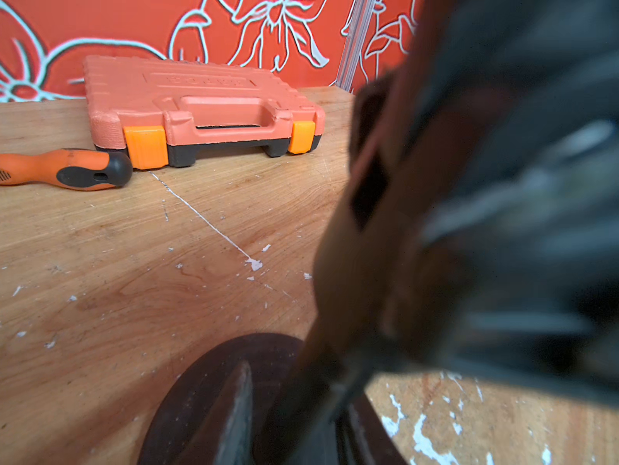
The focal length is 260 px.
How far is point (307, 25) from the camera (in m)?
0.610
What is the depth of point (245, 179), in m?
0.303
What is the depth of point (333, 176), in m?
0.349
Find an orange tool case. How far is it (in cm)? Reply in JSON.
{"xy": [166, 109], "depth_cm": 26.2}
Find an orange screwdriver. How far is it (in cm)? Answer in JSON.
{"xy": [74, 168], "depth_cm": 21.8}
